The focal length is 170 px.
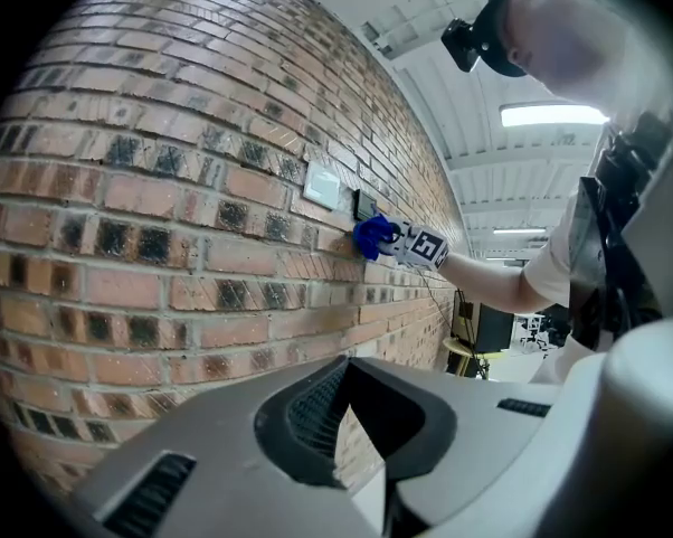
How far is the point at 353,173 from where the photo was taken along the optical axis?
17.55 inches

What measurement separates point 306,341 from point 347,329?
0.426 ft

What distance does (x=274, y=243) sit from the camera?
294 millimetres

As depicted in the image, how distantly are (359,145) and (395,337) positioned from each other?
2.361 feet

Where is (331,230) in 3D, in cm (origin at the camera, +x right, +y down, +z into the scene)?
(-1.2, -8.9, 38.9)

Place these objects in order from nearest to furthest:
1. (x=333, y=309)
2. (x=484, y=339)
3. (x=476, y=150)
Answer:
(x=333, y=309) → (x=484, y=339) → (x=476, y=150)

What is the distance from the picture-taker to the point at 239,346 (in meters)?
0.25

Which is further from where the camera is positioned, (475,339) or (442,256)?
(475,339)

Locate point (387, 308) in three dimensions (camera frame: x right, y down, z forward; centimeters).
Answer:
(18.4, 14.2, 58.6)

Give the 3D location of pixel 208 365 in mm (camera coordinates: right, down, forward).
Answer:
(-204, 150, 208)

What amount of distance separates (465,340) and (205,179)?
1817 millimetres

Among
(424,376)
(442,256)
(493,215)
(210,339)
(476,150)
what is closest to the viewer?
(424,376)

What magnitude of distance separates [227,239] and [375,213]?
40.3cm

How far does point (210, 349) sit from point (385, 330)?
0.54 metres

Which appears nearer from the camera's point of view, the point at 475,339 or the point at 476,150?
the point at 475,339

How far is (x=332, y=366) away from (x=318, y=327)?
28.6 centimetres

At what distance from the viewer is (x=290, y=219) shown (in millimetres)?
314

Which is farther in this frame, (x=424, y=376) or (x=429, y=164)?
(x=429, y=164)

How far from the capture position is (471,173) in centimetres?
211.5

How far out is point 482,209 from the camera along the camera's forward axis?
2849mm

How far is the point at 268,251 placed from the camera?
0.941 ft

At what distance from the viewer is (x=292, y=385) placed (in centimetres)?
6.9

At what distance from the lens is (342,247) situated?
1.367ft
